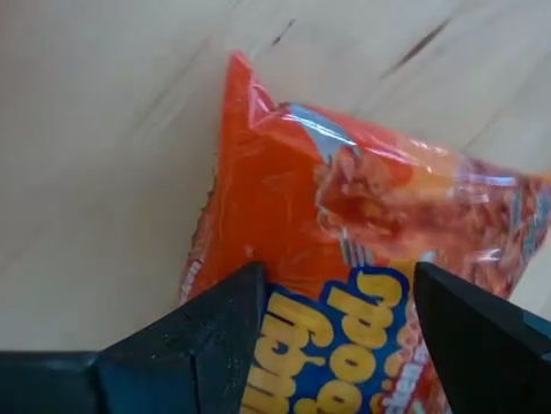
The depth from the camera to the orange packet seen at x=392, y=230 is 10.3 centimeters.
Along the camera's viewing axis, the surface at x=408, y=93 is 13.6 centimeters out.
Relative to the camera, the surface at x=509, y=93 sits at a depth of 14.5 centimeters.
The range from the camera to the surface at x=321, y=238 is 10.0 centimeters.
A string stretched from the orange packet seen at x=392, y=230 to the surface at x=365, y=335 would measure 3.1 centimeters.
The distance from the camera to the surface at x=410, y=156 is 10.4 centimeters.
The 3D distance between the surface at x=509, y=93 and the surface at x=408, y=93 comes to 4.7 centimeters.
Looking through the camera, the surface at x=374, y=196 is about 10.1 centimeters away.
